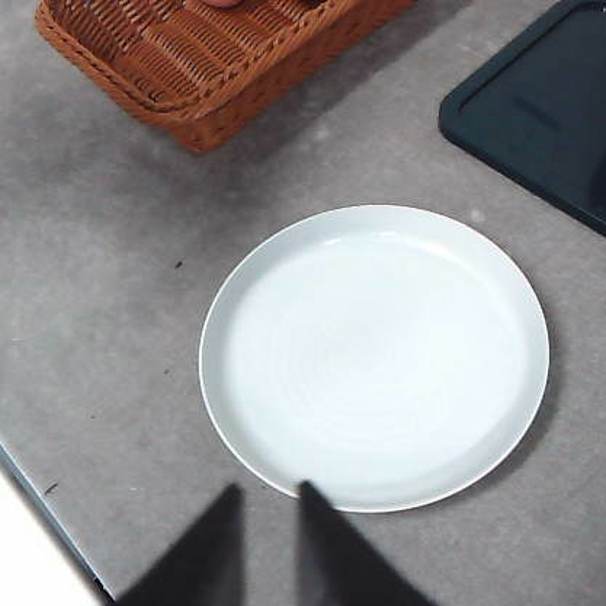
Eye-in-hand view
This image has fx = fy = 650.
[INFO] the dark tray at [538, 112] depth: 42.2 centimetres
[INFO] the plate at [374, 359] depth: 36.4 centimetres
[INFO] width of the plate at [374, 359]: 18.4 centimetres
